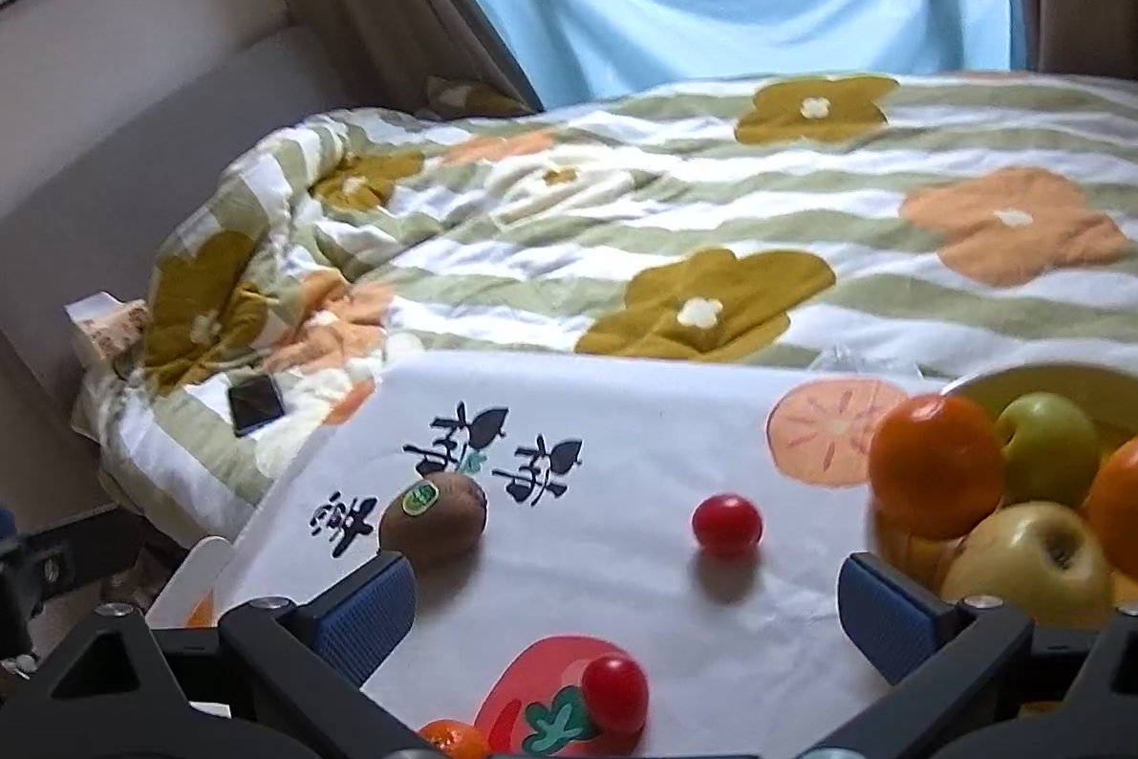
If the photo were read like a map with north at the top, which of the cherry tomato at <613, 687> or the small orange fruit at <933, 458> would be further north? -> the small orange fruit
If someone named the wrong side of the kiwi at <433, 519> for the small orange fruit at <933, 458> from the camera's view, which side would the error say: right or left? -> left
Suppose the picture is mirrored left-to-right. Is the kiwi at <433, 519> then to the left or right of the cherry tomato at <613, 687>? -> right
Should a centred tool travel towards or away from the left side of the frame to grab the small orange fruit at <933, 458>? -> away from
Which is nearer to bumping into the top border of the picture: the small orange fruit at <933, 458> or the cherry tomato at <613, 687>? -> the small orange fruit
